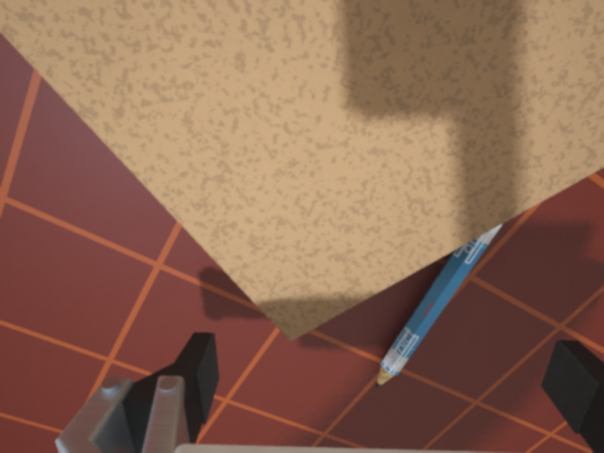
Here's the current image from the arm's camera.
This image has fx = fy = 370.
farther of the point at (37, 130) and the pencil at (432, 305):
pencil at (432, 305)
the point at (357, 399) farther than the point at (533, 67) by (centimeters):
11.2
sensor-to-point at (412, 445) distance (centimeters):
21.2
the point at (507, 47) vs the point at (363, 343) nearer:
point at (507, 47)
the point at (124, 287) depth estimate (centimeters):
15.4
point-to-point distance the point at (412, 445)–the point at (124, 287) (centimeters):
17.8
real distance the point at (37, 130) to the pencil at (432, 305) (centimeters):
16.0
